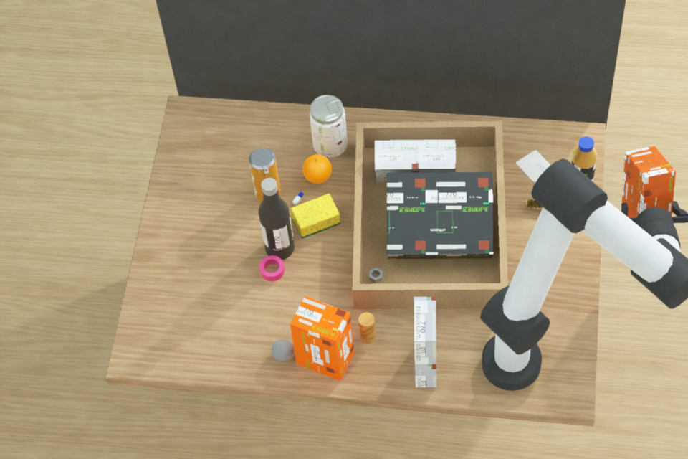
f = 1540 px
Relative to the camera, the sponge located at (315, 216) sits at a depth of 3.11 m.
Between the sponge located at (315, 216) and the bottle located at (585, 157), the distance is 0.55 m.
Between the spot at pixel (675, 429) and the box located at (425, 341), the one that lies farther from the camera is the spot at pixel (675, 429).
